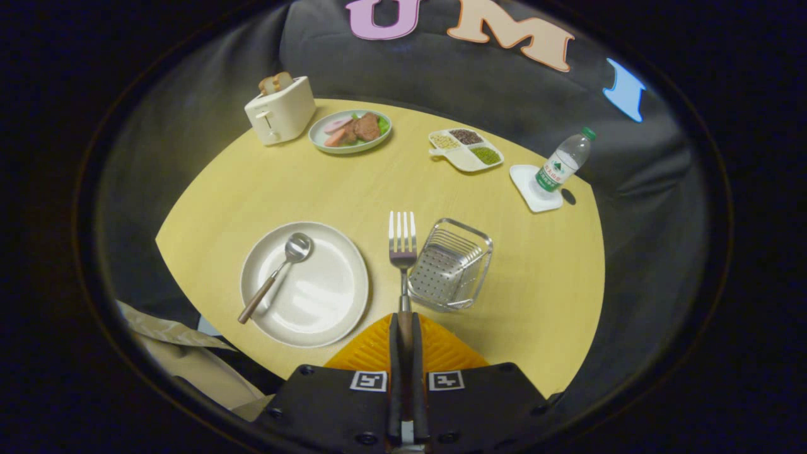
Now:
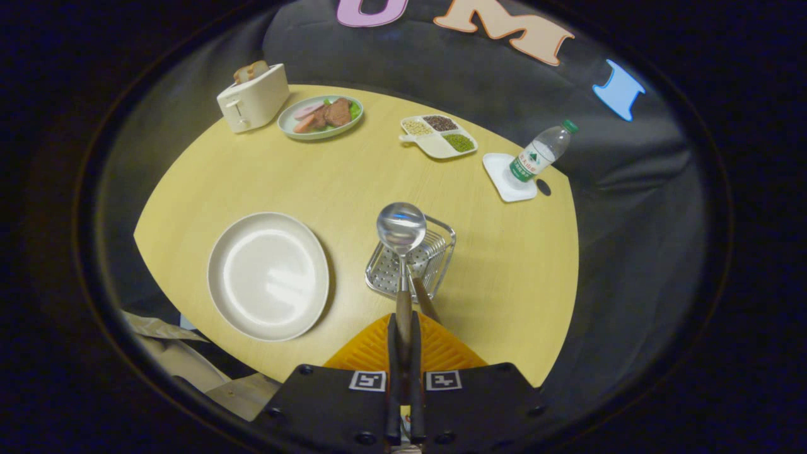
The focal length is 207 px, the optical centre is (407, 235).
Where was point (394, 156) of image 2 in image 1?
[425, 170]
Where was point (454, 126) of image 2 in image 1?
[479, 139]
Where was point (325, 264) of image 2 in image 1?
[364, 271]
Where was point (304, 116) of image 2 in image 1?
[335, 131]
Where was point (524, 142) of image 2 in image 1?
[547, 152]
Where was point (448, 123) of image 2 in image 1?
[473, 136]
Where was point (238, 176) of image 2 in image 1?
[271, 187]
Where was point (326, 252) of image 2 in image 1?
[364, 260]
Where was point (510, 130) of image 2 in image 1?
[532, 140]
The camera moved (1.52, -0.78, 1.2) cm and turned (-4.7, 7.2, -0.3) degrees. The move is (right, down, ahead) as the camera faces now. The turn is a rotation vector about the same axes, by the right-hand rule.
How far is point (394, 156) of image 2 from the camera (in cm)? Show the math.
In image 1: (425, 170)
Lens distortion: too large to triangulate
Estimated depth ≈ 39.5 cm
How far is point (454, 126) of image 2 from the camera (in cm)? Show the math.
In image 1: (479, 139)
Lens distortion: too large to triangulate
Estimated depth ≈ 45.2 cm
